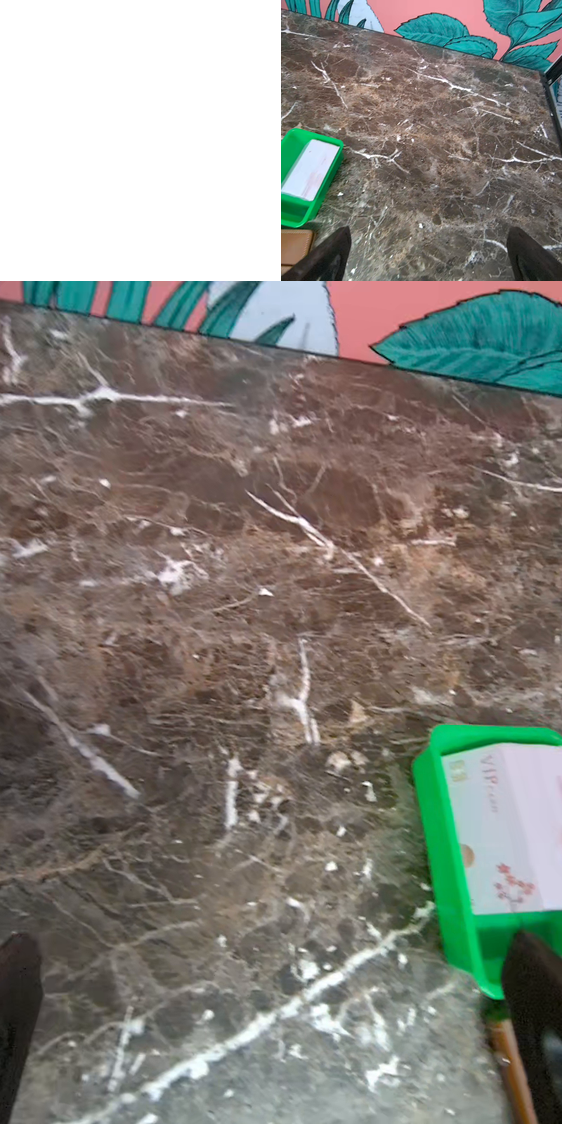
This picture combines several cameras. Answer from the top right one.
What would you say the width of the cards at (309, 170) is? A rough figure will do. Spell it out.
five centimetres

